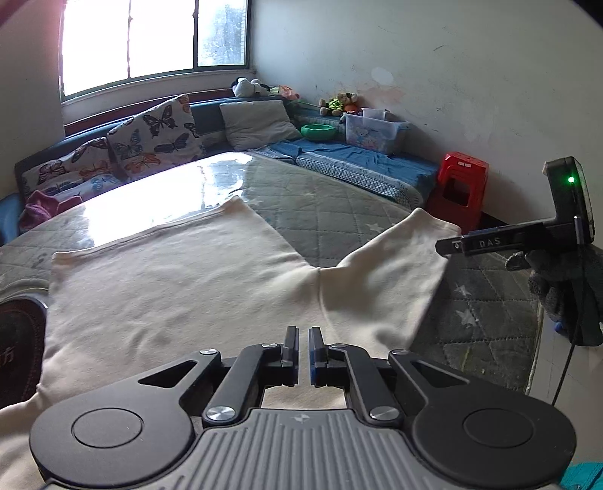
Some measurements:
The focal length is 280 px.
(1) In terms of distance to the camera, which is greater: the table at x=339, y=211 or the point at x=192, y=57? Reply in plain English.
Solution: The point at x=192, y=57 is further away.
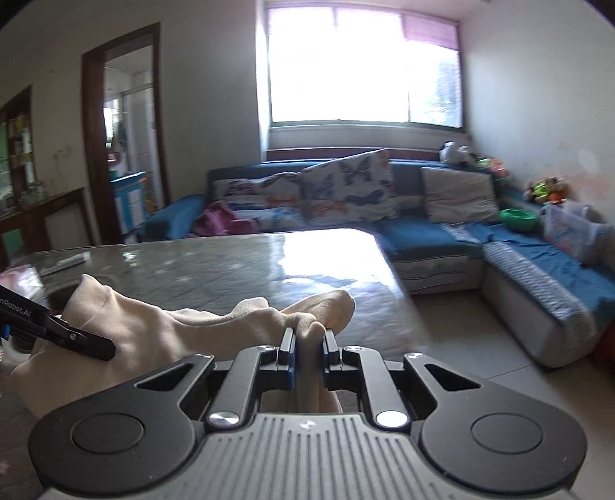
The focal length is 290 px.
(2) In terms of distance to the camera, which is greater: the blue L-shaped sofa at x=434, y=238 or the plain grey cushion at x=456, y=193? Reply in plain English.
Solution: The plain grey cushion is further away.
